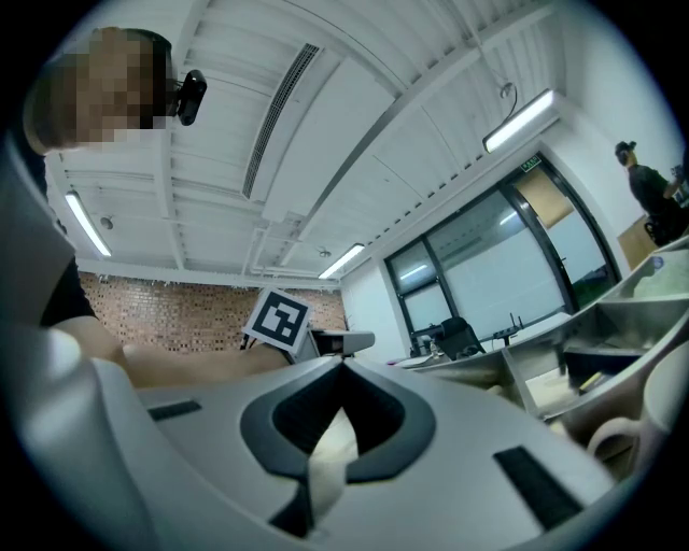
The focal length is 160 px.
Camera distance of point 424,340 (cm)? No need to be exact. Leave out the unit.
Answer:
267
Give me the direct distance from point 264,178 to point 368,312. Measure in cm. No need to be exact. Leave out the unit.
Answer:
292
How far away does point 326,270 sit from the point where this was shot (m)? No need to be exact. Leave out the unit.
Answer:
2.96
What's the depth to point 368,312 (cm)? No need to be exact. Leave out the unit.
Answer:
332
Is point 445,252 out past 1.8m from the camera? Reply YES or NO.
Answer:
YES
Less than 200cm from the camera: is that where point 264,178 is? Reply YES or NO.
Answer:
YES
